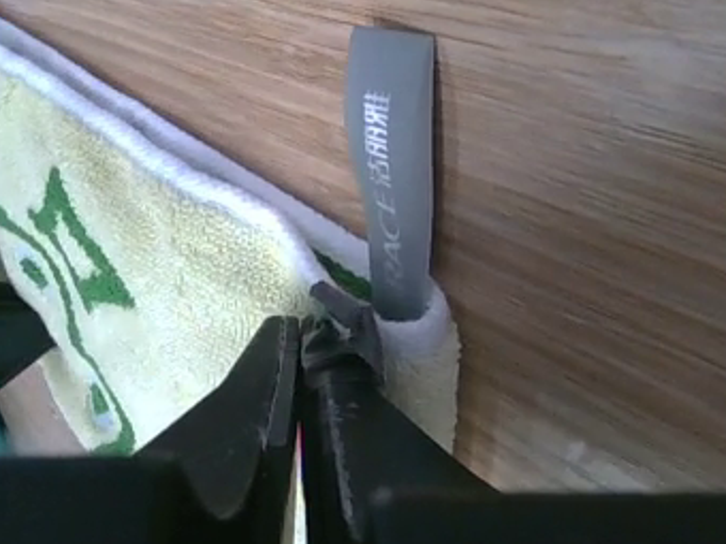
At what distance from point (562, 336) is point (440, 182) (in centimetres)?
2.6

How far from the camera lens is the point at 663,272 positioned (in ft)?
0.309

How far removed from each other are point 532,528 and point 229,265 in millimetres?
124

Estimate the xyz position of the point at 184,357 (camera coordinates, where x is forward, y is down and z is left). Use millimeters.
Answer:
(185, 19, 40)

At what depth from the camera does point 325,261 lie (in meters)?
0.138

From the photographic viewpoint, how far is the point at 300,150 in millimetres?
136

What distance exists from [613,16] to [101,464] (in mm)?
70

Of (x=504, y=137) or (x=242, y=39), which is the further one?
(x=242, y=39)

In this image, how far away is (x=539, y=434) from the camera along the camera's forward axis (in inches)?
4.84

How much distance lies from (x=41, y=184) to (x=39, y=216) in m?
0.013

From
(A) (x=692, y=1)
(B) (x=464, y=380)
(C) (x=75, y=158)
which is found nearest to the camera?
(A) (x=692, y=1)

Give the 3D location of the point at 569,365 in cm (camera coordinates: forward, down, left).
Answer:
(11.2, 1.2, -2.7)

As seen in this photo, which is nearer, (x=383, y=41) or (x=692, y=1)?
(x=692, y=1)

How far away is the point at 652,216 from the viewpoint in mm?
92

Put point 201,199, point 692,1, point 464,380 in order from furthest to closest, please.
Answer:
1. point 201,199
2. point 464,380
3. point 692,1

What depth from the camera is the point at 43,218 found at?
212 millimetres

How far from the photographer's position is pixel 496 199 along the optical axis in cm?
10.8

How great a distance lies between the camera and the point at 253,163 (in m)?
0.150

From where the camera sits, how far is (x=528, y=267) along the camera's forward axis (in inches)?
4.30

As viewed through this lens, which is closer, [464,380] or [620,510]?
[620,510]

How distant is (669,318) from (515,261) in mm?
21

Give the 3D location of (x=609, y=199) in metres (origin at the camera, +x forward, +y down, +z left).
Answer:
(0.095, -0.008, -0.028)
